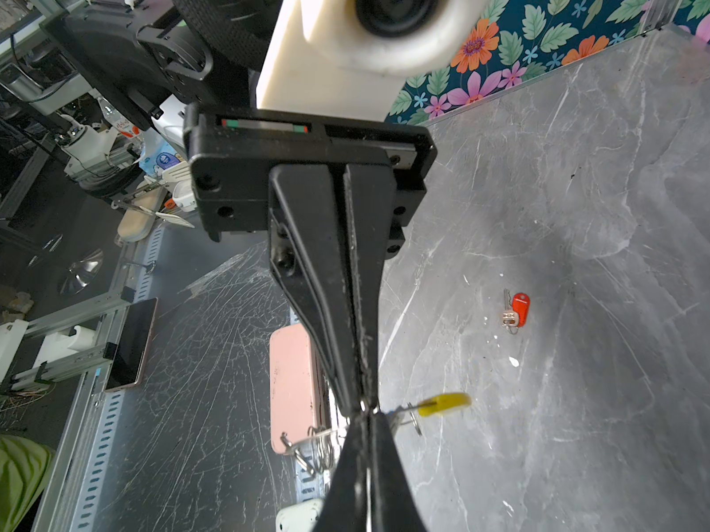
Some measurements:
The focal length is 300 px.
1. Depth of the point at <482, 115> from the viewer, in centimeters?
~60.1cm.
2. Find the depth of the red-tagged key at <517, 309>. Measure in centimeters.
~41.0cm.
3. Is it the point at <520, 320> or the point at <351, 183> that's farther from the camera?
The point at <520, 320>.
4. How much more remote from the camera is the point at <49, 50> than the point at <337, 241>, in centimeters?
~45.4cm.
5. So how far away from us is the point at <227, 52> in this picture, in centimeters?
~15.7cm.
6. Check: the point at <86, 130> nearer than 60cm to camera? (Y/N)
N.
